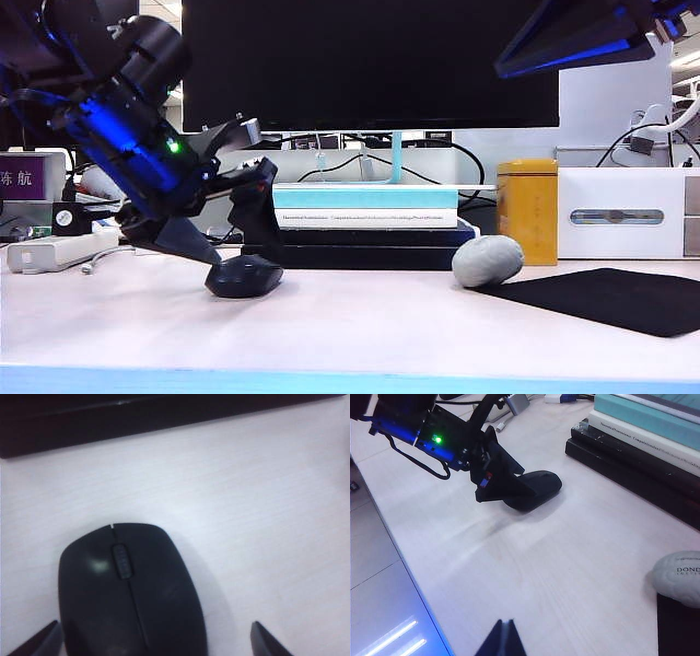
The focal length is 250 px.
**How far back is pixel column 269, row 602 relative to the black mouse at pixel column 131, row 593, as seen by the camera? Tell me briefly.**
Around 0.044 m deeper.

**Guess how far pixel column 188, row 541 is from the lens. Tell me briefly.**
0.156 m or so.

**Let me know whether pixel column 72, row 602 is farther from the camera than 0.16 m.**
no

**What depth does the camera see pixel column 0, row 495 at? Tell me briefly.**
Roughly 0.140 m from the viewpoint.

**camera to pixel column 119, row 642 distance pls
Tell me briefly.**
It's about 0.099 m away.

